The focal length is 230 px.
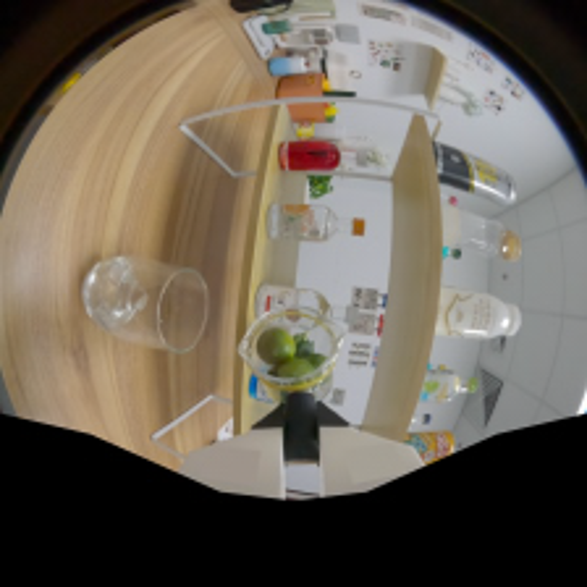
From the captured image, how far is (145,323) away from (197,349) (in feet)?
0.947

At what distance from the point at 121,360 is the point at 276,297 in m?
0.210

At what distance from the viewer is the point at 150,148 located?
0.654ft

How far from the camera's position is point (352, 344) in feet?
6.456

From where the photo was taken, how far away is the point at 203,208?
0.351 meters

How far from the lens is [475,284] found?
1712mm

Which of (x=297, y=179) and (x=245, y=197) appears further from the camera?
(x=245, y=197)

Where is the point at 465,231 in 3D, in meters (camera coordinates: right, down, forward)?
(0.177, -0.065, 0.179)

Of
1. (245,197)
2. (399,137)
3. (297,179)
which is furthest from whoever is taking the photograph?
(399,137)

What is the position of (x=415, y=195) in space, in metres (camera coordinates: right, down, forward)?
(0.141, -0.116, 0.220)

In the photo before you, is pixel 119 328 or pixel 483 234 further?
pixel 483 234

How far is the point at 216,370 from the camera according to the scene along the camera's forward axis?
1.527 ft

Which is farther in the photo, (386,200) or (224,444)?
(386,200)

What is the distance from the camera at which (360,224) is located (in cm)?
21.5

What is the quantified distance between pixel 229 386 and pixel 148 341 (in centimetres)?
45.3

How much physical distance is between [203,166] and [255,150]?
236 mm

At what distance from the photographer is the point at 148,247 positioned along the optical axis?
0.248 meters

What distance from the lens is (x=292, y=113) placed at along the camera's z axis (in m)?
0.597

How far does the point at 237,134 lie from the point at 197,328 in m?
0.435

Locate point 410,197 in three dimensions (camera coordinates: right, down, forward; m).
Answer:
(0.147, -0.123, 0.243)

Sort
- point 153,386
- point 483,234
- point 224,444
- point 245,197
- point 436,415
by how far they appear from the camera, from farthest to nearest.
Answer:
point 436,415, point 245,197, point 153,386, point 483,234, point 224,444

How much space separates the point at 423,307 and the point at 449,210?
106 mm

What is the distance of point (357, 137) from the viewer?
1.150 meters
